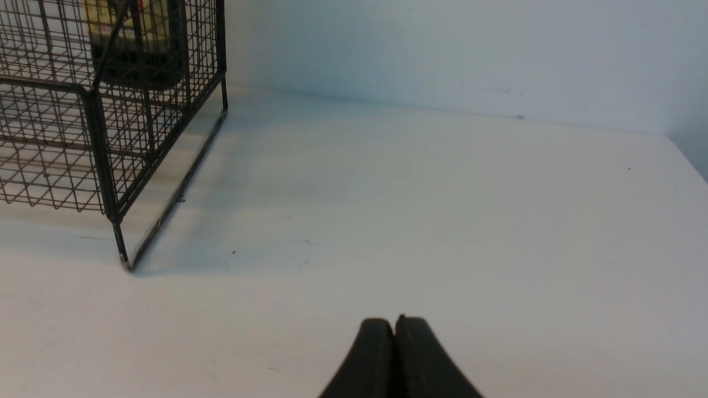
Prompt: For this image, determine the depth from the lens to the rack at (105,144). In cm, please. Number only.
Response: 31.2

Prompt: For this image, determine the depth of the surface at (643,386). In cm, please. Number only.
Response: 29.7

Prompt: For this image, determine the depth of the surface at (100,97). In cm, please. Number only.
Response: 29.6

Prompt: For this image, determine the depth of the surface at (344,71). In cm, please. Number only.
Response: 56.4

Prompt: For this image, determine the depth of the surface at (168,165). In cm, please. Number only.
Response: 45.7

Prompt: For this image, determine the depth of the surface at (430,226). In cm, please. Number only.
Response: 40.9

